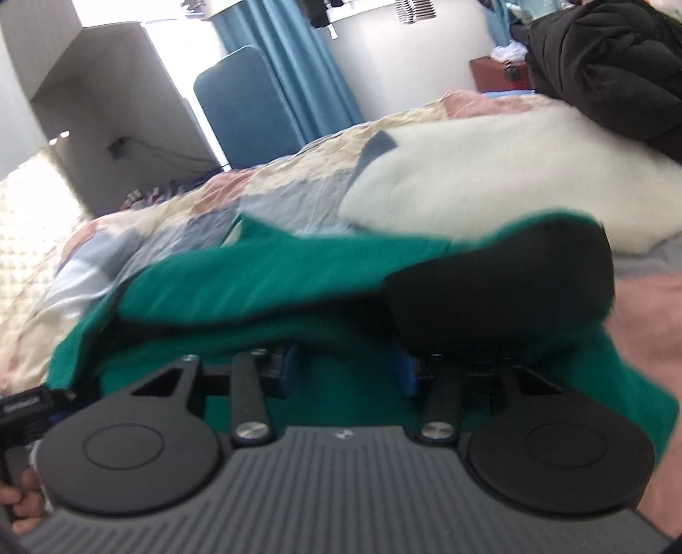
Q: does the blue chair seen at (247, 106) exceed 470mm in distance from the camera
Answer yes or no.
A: Yes.
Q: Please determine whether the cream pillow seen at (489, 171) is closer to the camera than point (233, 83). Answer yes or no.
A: Yes.
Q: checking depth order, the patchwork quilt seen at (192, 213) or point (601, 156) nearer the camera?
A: Point (601, 156).
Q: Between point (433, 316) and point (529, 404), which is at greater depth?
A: Point (433, 316).
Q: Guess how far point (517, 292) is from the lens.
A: Roughly 75mm.
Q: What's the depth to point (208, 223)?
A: Roughly 624mm.
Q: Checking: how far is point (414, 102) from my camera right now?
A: Roughly 1986mm.
